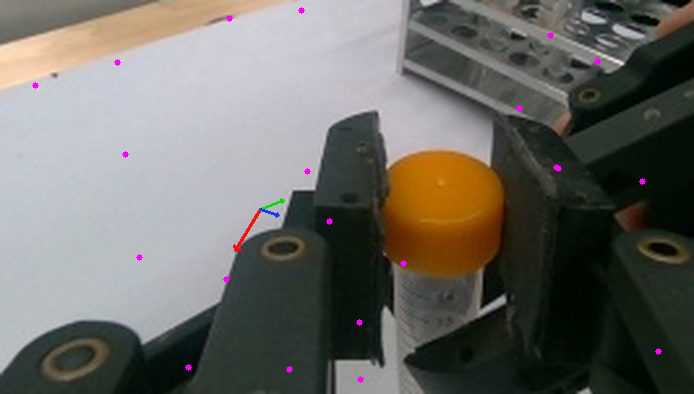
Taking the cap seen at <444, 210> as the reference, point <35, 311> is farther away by 15.8 centimeters.
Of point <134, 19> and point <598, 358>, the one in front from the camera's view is point <598, 358>.
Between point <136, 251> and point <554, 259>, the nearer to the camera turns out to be point <554, 259>.
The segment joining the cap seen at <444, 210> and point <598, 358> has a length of 3.0 centimeters.
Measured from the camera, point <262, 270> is 6.9 centimeters away.
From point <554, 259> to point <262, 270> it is 3.8 centimeters.
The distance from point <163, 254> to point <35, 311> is 5.5 centimeters.
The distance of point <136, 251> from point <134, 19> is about 28.6 centimeters.
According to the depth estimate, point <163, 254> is 27.2 centimeters from the camera.
